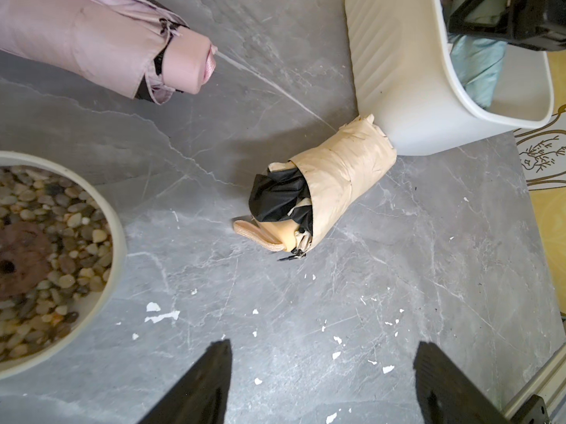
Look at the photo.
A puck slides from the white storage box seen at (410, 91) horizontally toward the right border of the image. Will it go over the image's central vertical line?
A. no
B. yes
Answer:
A
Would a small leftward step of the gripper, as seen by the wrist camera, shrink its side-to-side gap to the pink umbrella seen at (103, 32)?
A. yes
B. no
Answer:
A
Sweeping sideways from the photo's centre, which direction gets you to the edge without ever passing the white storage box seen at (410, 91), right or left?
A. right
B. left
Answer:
B
